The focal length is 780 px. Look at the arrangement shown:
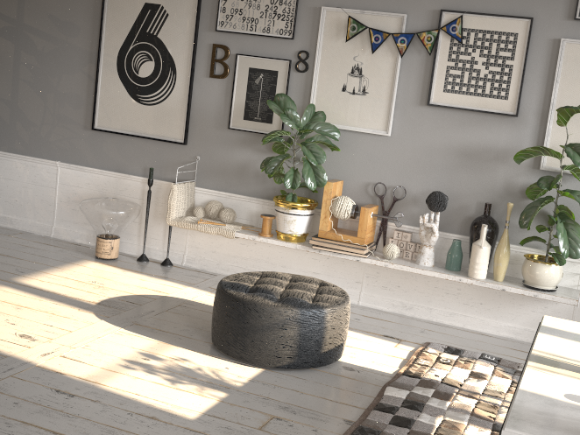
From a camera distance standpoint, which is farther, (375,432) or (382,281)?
(382,281)

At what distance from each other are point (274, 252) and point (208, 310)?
872mm

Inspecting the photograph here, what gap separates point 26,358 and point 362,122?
2.55 m

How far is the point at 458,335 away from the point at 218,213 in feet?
6.12

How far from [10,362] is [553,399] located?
242 cm

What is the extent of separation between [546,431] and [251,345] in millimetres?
1867

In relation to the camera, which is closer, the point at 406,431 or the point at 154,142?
the point at 406,431

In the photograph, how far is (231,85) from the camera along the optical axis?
547 cm

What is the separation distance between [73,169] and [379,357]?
9.93ft

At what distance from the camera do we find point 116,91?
19.1ft

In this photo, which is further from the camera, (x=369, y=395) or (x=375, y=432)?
(x=369, y=395)

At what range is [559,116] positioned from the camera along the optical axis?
4423 millimetres

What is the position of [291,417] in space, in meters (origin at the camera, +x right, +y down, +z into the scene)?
(0.01, 0.87, 3.39)

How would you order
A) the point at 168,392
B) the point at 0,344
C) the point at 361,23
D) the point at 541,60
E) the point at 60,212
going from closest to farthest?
the point at 168,392 < the point at 0,344 < the point at 541,60 < the point at 361,23 < the point at 60,212

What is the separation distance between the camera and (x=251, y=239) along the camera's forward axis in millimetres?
5207

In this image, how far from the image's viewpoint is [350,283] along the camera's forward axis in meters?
5.29

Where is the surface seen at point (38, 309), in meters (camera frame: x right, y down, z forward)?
(-1.40, 0.51, 4.45)

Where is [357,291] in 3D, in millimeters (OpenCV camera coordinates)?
(458, 500, 5277)

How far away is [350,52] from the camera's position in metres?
5.08

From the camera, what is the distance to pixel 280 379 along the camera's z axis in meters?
3.80

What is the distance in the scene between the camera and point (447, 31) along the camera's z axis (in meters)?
4.80

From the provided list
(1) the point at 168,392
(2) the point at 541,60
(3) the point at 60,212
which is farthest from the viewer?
(3) the point at 60,212

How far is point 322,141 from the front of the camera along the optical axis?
504 cm
